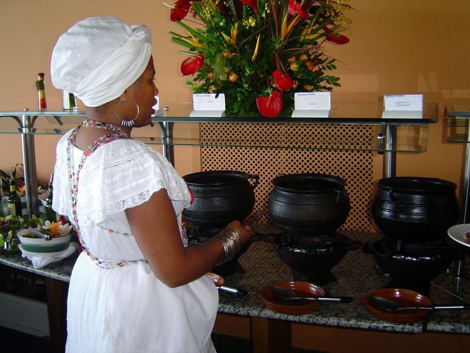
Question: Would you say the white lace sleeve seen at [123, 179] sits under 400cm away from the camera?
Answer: yes

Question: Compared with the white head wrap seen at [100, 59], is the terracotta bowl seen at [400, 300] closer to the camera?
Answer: no

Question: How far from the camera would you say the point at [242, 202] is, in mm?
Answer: 2552mm, roughly.

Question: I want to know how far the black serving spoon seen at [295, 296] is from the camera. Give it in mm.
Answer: I'd say 2327mm.

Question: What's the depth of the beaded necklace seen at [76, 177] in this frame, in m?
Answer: Its depth is about 2.083m.

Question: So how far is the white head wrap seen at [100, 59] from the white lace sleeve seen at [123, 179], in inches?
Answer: approx 14.0in

